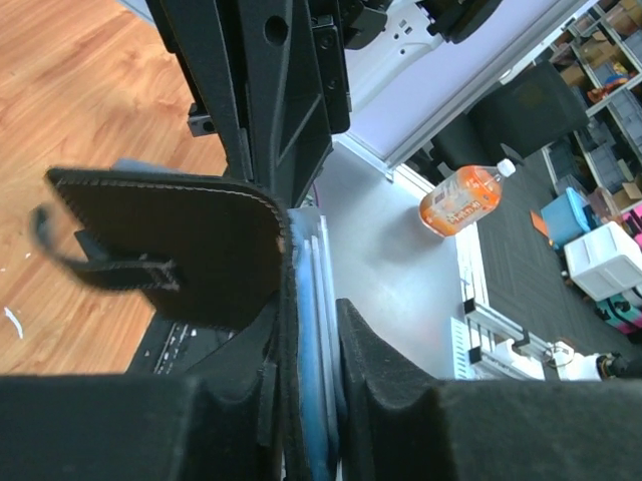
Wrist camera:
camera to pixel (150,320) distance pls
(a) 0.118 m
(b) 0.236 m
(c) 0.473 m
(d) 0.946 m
(c)

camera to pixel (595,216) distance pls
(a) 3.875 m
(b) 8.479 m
(a)

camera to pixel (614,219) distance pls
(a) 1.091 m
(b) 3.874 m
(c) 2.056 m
(b)

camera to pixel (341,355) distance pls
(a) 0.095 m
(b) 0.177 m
(a)

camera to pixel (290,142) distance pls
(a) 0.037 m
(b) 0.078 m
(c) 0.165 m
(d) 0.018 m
(c)

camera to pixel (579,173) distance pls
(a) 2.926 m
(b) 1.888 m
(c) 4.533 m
(c)

